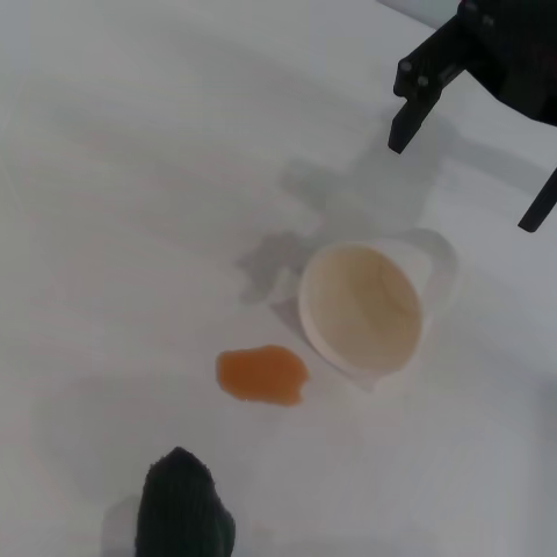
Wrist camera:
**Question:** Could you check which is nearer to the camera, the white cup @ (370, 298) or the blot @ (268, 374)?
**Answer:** The blot is nearer.

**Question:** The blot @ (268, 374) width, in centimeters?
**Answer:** Approximately 4.6 cm.

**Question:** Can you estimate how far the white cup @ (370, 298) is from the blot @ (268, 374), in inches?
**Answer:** Close to 3.9 in.

